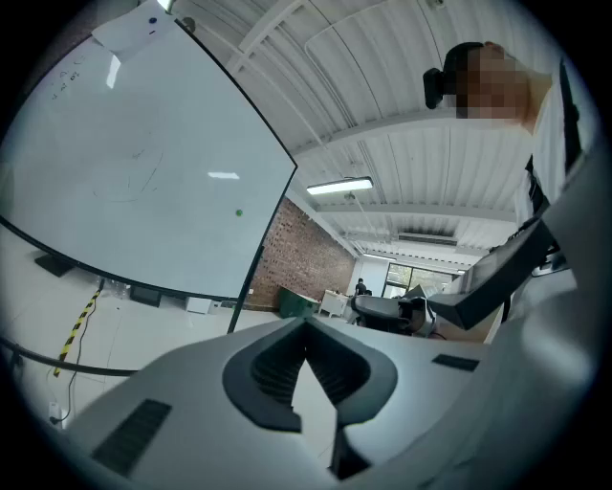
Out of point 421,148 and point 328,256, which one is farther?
point 328,256

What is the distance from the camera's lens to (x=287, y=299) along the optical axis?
3.570m

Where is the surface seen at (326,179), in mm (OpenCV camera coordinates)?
(443, -1440, 3138)

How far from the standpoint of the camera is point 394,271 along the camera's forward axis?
629.1 cm

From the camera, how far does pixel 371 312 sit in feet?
0.764

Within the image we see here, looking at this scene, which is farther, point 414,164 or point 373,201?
point 373,201

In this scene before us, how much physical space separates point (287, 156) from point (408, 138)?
192.2 cm

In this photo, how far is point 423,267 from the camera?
5.525m

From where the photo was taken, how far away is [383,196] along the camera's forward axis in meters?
2.983

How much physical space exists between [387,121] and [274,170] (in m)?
1.717

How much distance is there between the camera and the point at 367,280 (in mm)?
6713

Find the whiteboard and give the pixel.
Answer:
(124, 163)

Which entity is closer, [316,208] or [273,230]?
[273,230]

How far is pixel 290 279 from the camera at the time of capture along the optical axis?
4042mm

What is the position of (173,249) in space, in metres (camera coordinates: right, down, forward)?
(-0.541, 0.029, 0.461)

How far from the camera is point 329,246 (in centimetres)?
541.7

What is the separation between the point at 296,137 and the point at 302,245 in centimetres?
285.4

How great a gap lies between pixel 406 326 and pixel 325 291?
571.4cm
